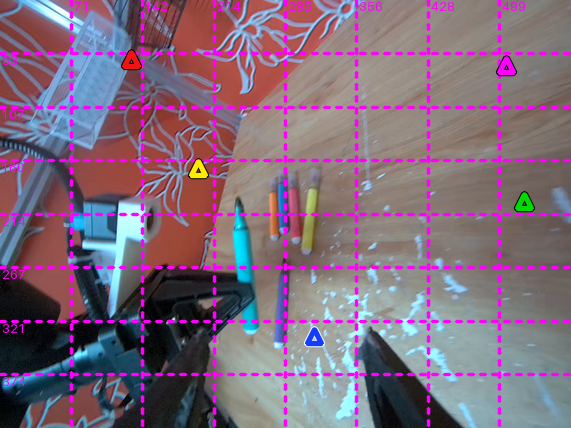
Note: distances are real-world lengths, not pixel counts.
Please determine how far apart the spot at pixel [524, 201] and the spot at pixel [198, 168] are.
About 78.9cm.
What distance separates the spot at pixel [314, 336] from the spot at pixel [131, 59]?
About 85.0cm.
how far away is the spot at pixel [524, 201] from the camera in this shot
About 18.5cm.
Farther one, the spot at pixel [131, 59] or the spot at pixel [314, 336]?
The spot at pixel [131, 59].
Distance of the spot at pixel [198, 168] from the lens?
About 80.0cm.
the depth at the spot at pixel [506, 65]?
About 22.1cm.
